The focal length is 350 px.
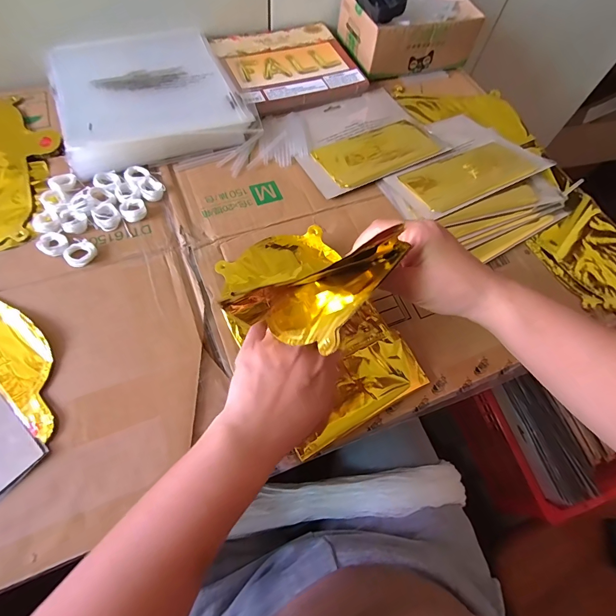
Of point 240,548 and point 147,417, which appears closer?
point 147,417

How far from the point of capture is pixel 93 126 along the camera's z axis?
42.1cm

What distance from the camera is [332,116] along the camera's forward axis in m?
0.514

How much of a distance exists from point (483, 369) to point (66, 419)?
1.307 feet

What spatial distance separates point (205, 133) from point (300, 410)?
36.4 cm

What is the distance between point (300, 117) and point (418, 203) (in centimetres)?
22.0

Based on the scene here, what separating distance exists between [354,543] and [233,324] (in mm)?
272

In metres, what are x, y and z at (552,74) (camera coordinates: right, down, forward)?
(0.736, -0.704, 1.064)

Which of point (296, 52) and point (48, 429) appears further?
point (296, 52)

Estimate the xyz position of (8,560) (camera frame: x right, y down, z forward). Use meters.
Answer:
(-0.223, 0.188, 0.264)

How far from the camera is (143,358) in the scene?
33.5 cm

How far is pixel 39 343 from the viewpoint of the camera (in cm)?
32.4

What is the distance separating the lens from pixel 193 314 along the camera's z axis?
361 millimetres

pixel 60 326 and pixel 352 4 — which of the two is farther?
pixel 352 4

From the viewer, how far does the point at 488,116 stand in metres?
0.537

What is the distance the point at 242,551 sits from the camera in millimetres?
417

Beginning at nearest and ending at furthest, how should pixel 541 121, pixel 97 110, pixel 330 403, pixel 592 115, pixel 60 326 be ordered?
pixel 330 403, pixel 60 326, pixel 97 110, pixel 541 121, pixel 592 115

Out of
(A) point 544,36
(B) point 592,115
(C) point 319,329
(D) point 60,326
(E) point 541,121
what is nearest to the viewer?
(C) point 319,329

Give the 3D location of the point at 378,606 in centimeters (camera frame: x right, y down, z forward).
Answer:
(6.6, 28.0, 33.2)

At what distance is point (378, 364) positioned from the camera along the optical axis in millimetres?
344

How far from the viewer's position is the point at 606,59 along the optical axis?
39.66 inches

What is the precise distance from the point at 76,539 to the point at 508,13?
1429 millimetres

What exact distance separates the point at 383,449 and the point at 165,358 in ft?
1.161
